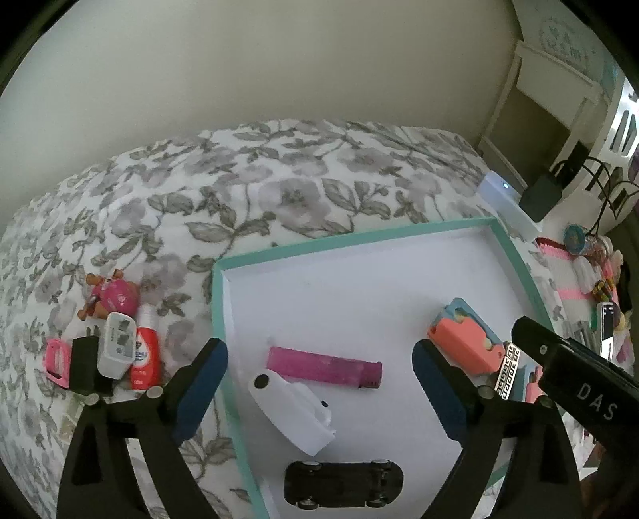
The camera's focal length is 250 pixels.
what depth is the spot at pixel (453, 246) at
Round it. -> 9 inches
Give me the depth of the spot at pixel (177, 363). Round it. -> 6 inches
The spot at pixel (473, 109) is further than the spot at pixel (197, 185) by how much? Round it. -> 4 inches
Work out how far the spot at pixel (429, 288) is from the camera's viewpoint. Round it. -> 8 inches
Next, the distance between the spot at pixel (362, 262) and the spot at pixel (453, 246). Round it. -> 4 inches
